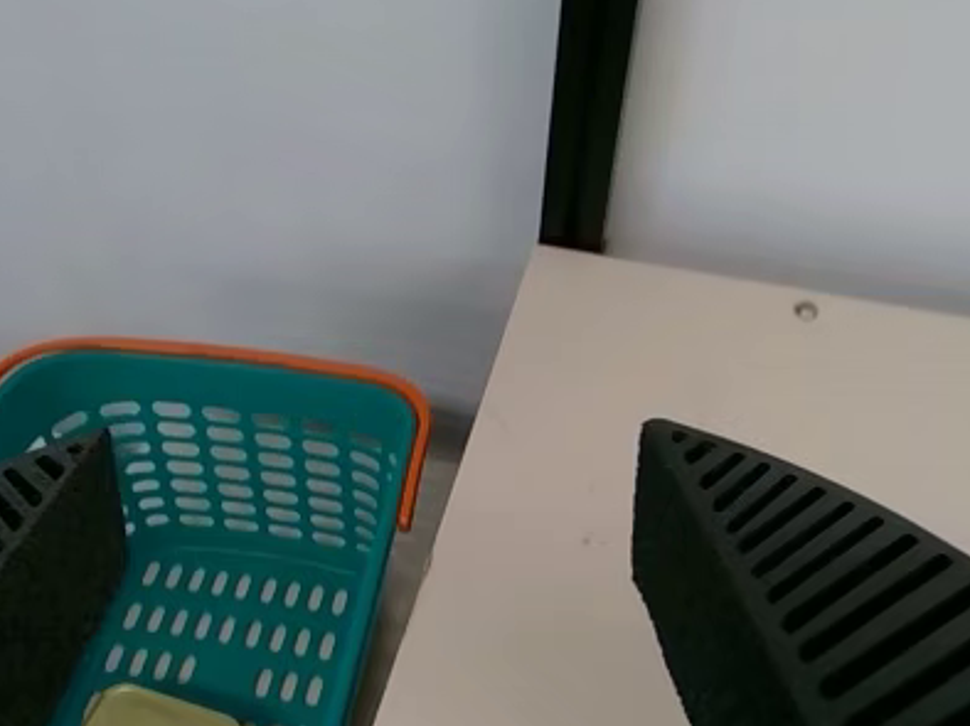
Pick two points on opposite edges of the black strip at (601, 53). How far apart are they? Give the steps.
Physical span ≈ 3.9 cm
Edges: (557, 48), (628, 57)
Span in the image = √((628 − 557)² + (57 − 48)²) = 72 px
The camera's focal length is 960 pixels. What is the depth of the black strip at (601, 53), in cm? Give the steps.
Distance from the camera = focal length × physical span ÷ span in the image = 960 × 3.9 ÷ 72 = 52.0 cm
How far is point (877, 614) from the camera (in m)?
0.09
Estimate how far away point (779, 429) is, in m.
0.51
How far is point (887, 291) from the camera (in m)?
0.62
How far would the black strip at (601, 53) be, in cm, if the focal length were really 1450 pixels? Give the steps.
Distance from the camera = focal length × physical span ÷ span in the image = 1450 × 3.9 ÷ 72 = 78.5 cm
